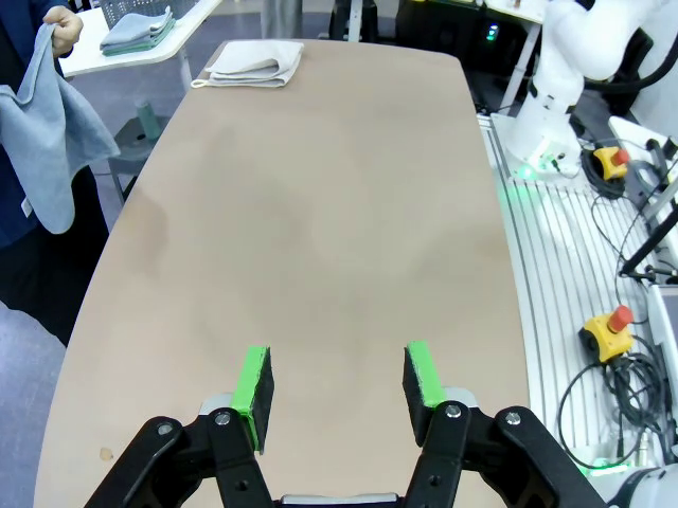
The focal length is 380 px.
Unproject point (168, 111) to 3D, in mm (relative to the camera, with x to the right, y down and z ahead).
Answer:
(-1026, -909, 2065)

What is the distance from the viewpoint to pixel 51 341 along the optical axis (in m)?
1.28

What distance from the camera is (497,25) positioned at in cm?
200.9

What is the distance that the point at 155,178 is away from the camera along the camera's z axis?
0.58 m

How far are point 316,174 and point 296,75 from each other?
30.7 centimetres

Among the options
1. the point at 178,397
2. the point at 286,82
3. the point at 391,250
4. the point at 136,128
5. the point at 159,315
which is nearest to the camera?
the point at 178,397

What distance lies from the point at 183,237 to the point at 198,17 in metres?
0.88

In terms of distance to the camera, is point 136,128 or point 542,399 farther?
point 136,128

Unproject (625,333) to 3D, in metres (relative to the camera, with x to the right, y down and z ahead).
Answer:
(0.512, 0.130, 0.539)

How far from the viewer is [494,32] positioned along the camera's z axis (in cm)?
205.3

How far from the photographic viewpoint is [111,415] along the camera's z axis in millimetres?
379

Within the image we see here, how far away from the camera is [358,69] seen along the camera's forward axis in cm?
77.3

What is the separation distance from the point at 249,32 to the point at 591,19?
9.345 feet

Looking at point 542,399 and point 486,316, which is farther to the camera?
point 542,399

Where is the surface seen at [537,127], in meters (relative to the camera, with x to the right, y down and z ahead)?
(0.451, -0.301, 0.751)

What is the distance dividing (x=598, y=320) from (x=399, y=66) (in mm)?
673

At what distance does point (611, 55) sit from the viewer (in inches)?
19.47

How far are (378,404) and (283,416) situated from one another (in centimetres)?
10.7

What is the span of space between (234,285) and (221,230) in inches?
3.66

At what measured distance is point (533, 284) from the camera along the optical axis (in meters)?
0.67

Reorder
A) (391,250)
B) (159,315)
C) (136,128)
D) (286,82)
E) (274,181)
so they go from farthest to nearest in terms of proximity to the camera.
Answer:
(136,128) > (286,82) > (274,181) > (391,250) > (159,315)

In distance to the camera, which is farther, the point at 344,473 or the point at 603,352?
the point at 603,352

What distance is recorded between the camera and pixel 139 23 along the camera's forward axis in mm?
842
